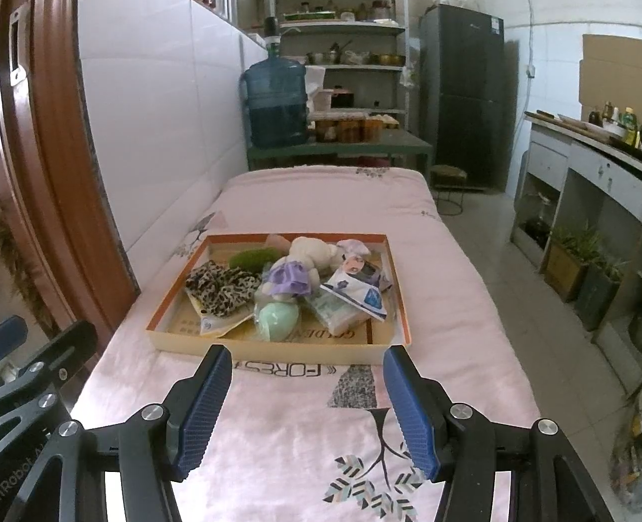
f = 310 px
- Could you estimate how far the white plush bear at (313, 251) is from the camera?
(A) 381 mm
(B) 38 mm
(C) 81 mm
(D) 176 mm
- A
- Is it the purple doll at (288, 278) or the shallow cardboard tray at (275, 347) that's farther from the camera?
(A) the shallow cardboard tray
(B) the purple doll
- B
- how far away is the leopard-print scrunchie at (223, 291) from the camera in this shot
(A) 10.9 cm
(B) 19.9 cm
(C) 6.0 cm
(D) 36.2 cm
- D
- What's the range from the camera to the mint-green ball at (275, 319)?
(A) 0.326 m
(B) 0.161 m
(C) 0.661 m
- A
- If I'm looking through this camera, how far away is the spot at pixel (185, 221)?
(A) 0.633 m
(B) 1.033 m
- A
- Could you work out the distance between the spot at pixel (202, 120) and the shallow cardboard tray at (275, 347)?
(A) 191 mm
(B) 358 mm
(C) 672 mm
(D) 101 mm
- C
